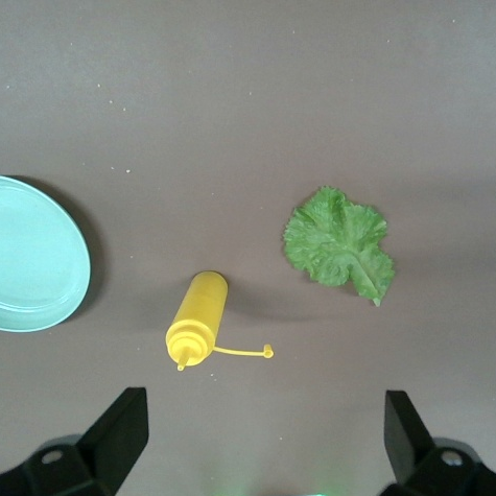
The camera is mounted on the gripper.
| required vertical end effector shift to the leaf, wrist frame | up by 4.2 centimetres |
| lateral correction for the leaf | right |
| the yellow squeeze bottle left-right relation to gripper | left |
